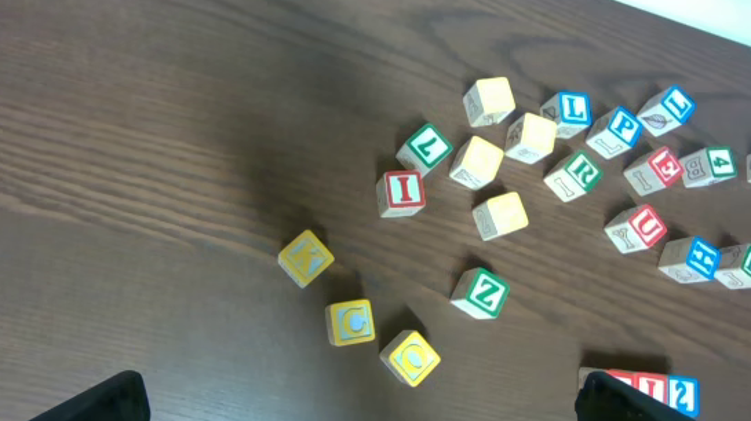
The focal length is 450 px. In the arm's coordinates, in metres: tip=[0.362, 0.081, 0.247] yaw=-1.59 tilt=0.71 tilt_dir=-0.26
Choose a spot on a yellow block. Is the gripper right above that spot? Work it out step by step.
Yellow block: at (347, 315)
Spot straight below the gripper: (287, 358)
Error right in the picture ≈ 0.040 m
Error up in the picture ≈ 0.032 m
Picture right, in the arm's axes = (cos(yaw), sin(yaw)) = (cos(-1.59), sin(-1.59)) = (-0.019, -1.000)
Picture up, in the arm's axes = (-sin(yaw), cos(yaw)) = (1.000, -0.019)
Move = error right × picture right + error up × picture up = 0.040 × (-0.019, -1.000) + 0.032 × (1.000, -0.019) = (0.031, -0.041) m
Target = tip + move = (0.362, 0.081) + (0.031, -0.041) = (0.393, 0.040) m
Length of the move = √(0.031² + (-0.041)²) = 0.051 m
Lined up (within 0.02 m)? 0.051 ≥ 0.02, so no
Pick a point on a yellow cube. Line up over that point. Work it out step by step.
Yellow cube: at (305, 256)
Spot straight below the gripper: (287, 358)
Error right in the picture ≈ 0.008 m
Error up in the picture ≈ 0.073 m
Picture right, in the arm's axes = (cos(yaw), sin(yaw)) = (cos(-1.59), sin(-1.59)) = (-0.019, -1.000)
Picture up, in the arm's axes = (-sin(yaw), cos(yaw)) = (1.000, -0.019)
Move = error right × picture right + error up × picture up = 0.008 × (-0.019, -1.000) + 0.073 × (1.000, -0.019) = (0.073, -0.009) m
Target = tip + move = (0.362, 0.081) + (0.073, -0.009) = (0.435, 0.072) m
Length of the move = √(0.073² + (-0.009)²) = 0.074 m
Lined up before the move (within 0.02 m)? 0.074 ≥ 0.02, so no
